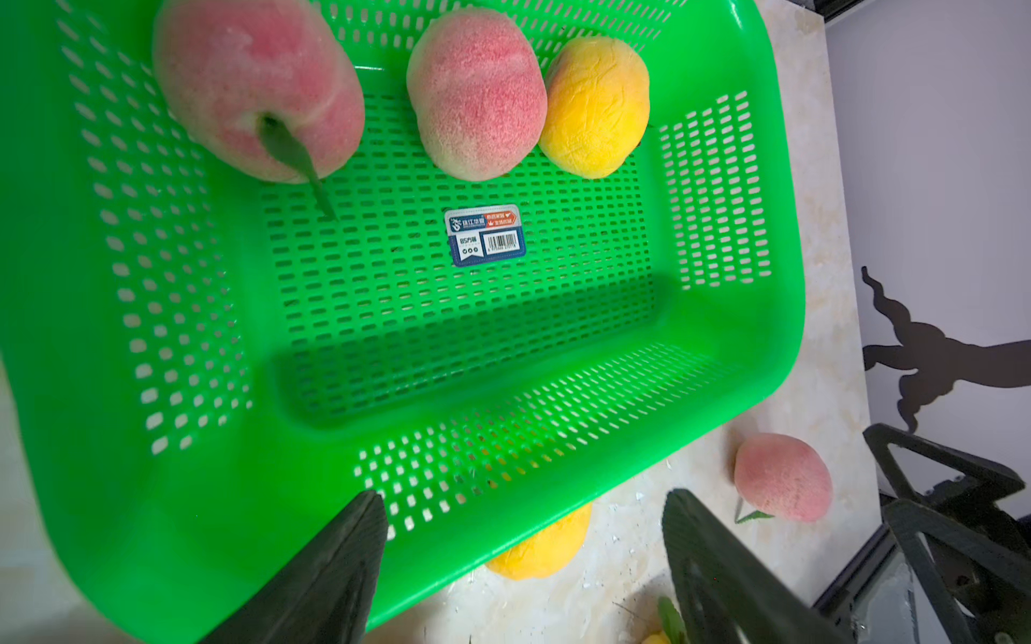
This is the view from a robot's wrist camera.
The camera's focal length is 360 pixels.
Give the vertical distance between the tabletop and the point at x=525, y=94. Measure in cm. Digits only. 7.1
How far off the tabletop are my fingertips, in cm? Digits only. 14.1
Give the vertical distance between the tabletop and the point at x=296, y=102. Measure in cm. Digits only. 6.7
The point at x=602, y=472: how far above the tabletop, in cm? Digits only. 9.6
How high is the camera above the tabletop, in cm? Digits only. 22.6
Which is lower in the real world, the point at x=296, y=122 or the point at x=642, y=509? point at x=642, y=509
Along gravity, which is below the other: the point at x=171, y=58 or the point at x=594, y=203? point at x=594, y=203
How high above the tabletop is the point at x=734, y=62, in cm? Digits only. 7.4
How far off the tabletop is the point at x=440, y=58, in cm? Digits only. 6.4
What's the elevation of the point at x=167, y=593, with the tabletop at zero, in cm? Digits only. 9.5
